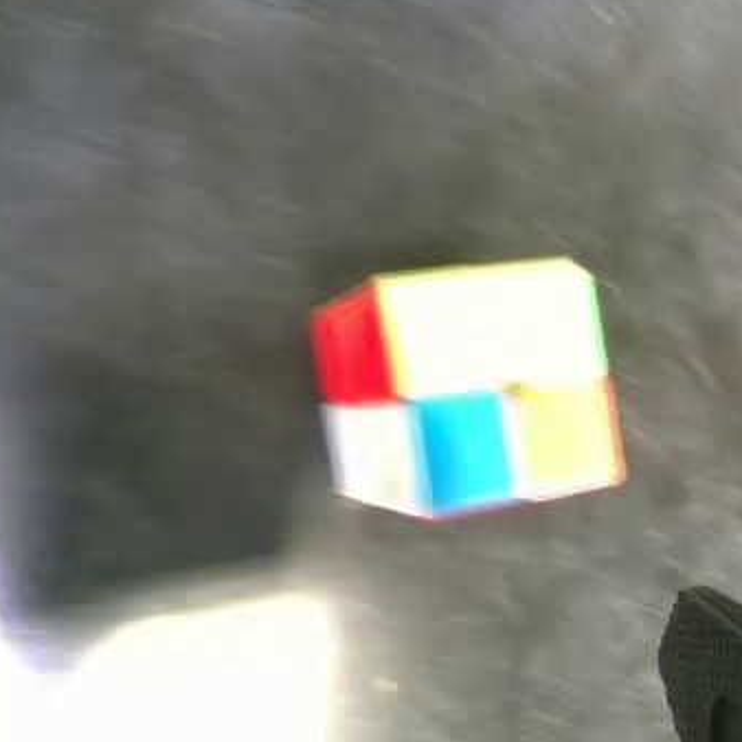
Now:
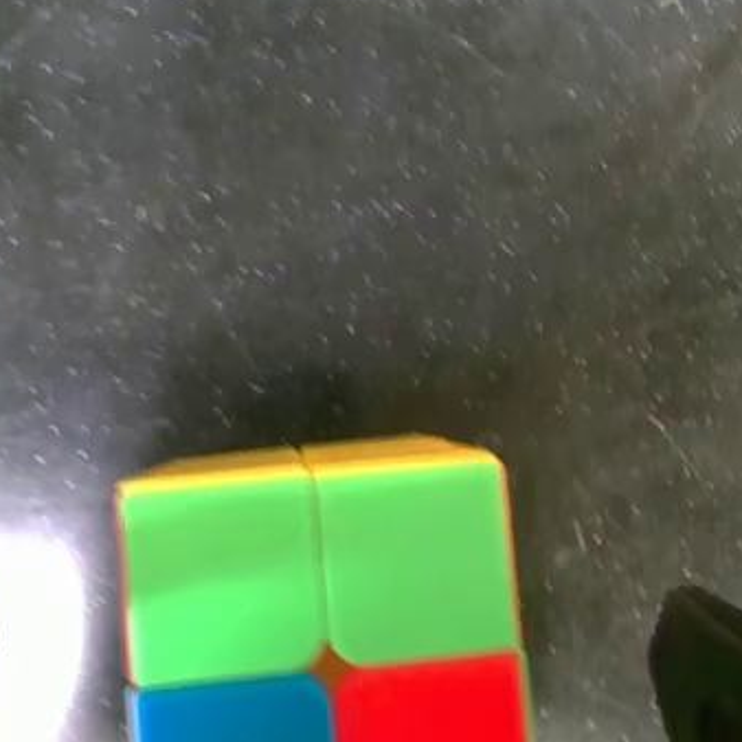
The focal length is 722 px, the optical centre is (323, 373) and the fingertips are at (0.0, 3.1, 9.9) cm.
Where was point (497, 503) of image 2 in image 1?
[588, 289]
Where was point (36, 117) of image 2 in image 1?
[200, 68]
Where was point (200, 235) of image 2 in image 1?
[327, 161]
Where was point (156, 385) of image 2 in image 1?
[305, 265]
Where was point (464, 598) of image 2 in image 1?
[576, 344]
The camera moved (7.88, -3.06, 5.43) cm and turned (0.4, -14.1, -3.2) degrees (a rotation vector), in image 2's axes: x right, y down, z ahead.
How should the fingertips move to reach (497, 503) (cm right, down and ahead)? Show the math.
Same point in image 1: (588, 289)
Lens distortion: small
With the camera's turn undone = (588, 289) rotated by (-0.4, 14.1, 3.2) degrees = (819, 305)
Disparity in x = 819 - 497 = 322 px
Pixels from centre = 819 - 323 = 496 px
Depth = (focal length * move right - pixels from centre * move ahead) / disparity = (722 * 7.88 - 496 * 5.43) / 322 = (5689.36 - 2693.28) / 322 = 2996.08 / 322 = 9.3 cm
Right of the camera = (x - centre x) * depth / focal length = (497 - 323) * 9.3 / 722 = 2.2 cm
Down from the camera = (y - centre y) * depth / focal length = (503 - 373) * 9.3 / 722 = 1.7 cm
Offset = (right, down, depth) - fingertips = (2.2, 1.7, 9.3) - (0.0, 3.1, 9.9) = (2.2, -1.4, -0.6) cm
If I closed now, would that point be between the fingertips? maybe
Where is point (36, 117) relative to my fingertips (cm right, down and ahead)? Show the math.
Same point in image 1: (200, 68)
Lens distortion: small
With the camera's turn undone = (200, 68) rotated by (-0.4, 14.1, 3.2) degrees = (396, 75)
Disparity in x = 396 - 36 = 360 px
Pixels from centre = 396 - 323 = 73 px
Depth = (focal length * move right - pixels from centre * move ahead) / disparity = (722 * 7.88 - 73 * 5.43) / 360 = (5689.36 - 396.39) / 360 = 5292.97 / 360 = 14.7 cm
Right of the camera = (x - centre x) * depth / focal length = (36 - 323) * 14.7 / 722 = -5.8 cm
Down from the camera = (y - centre y) * depth / focal length = (117 - 373) * 14.7 / 722 = -5.2 cm
Offset = (right, down, depth) - fingertips = (-5.8, -5.2, 14.7) - (0.0, 3.1, 9.9) = (-5.8, -8.3, 4.8) cm
If I closed now, would that point be between the fingertips? no
